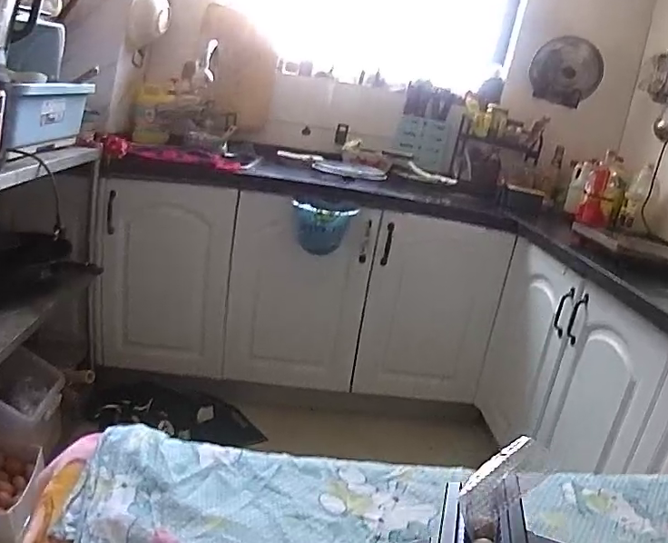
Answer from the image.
- the point at (531, 317) depth: 1.43 m.
- estimated depth of the point at (187, 314): 1.64 m.
- the cartoon-print cloth at (256, 518) depth estimate: 0.48 m.
- nearer item, the point at (465, 493) vs the point at (329, 14): The point at (465, 493).
- nearer to lens (the point at (337, 338) / the point at (373, 58)): The point at (337, 338).
